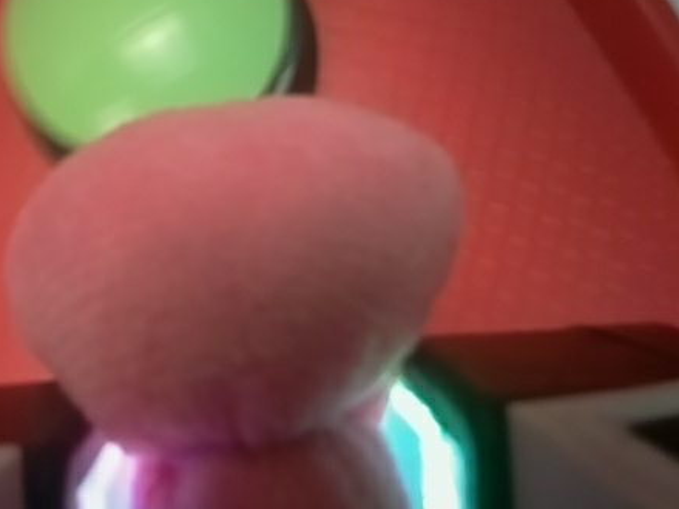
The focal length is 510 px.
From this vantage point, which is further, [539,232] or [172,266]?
[539,232]

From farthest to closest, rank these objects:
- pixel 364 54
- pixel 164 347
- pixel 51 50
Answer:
pixel 364 54, pixel 51 50, pixel 164 347

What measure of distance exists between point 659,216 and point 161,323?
0.16 metres

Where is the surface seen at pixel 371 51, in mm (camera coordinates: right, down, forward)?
(10, -62, 155)

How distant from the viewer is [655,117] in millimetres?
164

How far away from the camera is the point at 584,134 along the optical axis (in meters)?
0.16

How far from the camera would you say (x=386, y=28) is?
0.511ft

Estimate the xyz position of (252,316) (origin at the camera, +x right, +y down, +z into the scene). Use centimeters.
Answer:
(-1.0, 0.8, 6.0)

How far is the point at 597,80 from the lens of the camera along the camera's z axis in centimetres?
16.4

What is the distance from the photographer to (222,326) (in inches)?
2.35

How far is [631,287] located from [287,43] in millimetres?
127

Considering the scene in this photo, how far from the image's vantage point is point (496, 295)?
6.30 inches

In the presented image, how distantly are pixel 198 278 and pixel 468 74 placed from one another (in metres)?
0.13

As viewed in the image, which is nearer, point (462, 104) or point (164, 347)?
point (164, 347)

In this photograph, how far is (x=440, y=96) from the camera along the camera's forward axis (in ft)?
0.52

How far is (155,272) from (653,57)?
163 millimetres

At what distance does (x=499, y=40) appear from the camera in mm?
160

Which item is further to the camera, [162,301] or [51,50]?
[51,50]

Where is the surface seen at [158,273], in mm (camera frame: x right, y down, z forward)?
(-21, 2, 59)

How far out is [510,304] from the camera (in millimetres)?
161

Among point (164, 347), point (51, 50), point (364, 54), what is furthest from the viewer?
point (364, 54)

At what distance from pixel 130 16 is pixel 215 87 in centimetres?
2.7
